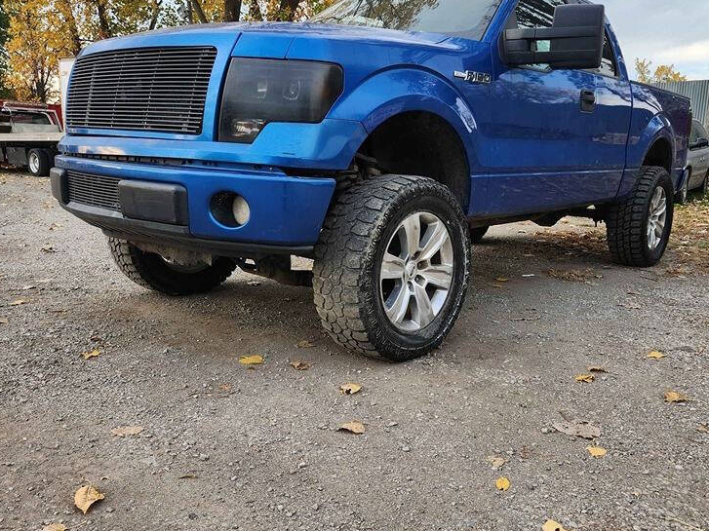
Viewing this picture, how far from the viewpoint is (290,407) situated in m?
2.75

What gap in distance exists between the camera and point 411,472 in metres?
2.25

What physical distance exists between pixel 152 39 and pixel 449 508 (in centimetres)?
240

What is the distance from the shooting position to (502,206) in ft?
13.0

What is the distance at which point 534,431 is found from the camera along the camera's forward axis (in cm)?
255

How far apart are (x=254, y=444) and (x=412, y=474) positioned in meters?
0.59

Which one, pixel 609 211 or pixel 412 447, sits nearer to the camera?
pixel 412 447

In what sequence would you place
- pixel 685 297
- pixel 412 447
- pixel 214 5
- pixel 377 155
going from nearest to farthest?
pixel 412 447
pixel 377 155
pixel 685 297
pixel 214 5

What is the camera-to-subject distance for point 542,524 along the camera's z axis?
76.9 inches

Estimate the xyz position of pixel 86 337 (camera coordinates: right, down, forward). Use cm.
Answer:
(-141, 38, 360)

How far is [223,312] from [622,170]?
3.26 metres

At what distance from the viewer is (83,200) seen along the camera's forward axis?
11.1 feet

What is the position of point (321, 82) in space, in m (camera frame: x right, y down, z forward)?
(-0.14, -0.76, 2.76)

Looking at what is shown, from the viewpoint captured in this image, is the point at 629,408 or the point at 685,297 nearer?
the point at 629,408

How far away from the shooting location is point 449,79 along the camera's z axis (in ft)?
10.8

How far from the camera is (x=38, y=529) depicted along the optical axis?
193 centimetres

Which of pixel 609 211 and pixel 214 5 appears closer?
pixel 609 211

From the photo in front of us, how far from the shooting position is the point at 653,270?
227 inches

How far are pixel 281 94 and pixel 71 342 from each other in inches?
69.3

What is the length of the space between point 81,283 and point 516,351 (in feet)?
10.2

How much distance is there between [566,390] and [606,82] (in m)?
2.76

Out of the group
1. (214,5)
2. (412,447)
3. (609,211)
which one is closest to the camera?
(412,447)

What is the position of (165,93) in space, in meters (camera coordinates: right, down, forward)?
(-0.84, -0.77, 3.01)
